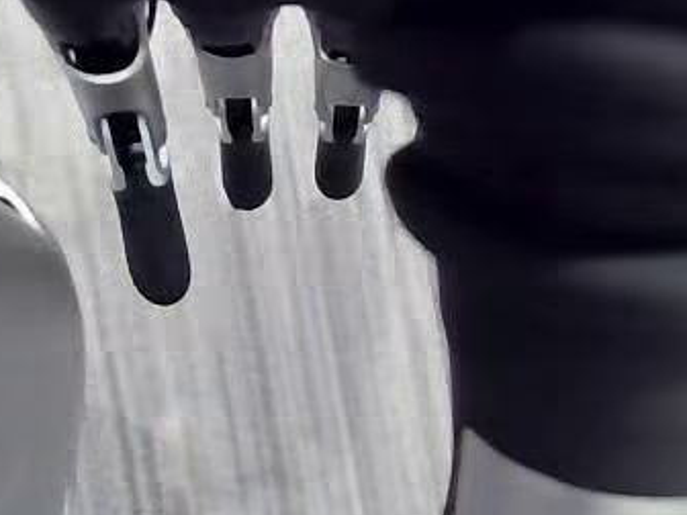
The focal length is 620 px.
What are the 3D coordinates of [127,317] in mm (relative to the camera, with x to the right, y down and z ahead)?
(-201, 57, 568)

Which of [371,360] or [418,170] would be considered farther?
[371,360]

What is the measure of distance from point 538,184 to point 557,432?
0.093 ft

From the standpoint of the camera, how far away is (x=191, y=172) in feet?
2.028

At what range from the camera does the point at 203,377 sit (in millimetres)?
606

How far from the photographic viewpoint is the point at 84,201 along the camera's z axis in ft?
1.821

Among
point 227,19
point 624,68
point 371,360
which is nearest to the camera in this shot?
point 624,68

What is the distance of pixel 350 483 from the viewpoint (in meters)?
0.699

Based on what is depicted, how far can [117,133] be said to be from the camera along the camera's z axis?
0.431 ft

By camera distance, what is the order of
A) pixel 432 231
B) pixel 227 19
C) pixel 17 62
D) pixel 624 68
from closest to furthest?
pixel 624 68, pixel 432 231, pixel 227 19, pixel 17 62

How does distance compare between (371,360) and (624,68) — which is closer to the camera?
(624,68)

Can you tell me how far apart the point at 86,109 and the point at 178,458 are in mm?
519

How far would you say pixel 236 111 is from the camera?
163 millimetres

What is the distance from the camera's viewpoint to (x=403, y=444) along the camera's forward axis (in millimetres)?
747

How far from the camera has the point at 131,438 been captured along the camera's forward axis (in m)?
0.561

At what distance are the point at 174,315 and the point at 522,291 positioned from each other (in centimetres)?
56.1

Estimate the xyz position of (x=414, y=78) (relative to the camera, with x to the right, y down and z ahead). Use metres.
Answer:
(0.007, -0.019, 0.067)

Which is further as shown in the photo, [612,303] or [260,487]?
[260,487]

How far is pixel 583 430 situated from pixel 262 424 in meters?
0.603

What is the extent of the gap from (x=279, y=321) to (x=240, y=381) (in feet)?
0.249

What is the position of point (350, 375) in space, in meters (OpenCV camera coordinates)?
(0.008, 0.137, 0.713)

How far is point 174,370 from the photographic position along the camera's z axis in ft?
1.938

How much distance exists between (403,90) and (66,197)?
0.541 m
